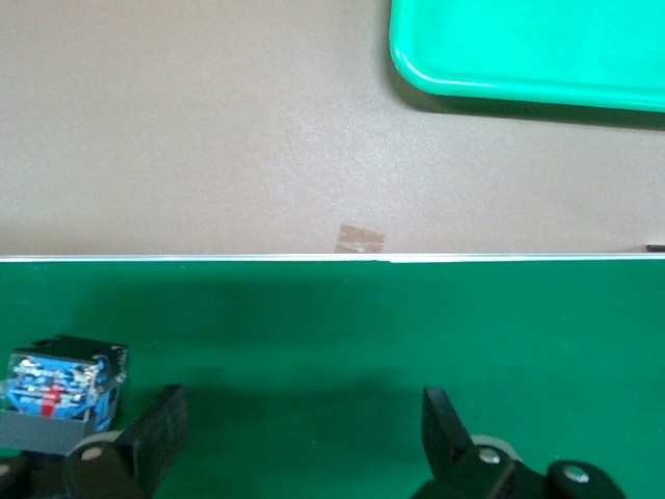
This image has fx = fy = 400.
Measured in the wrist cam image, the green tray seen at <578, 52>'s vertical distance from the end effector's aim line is 0.174 m up.
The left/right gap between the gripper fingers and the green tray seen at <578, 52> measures 0.166 m to the right.
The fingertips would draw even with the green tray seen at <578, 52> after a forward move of 0.108 m.
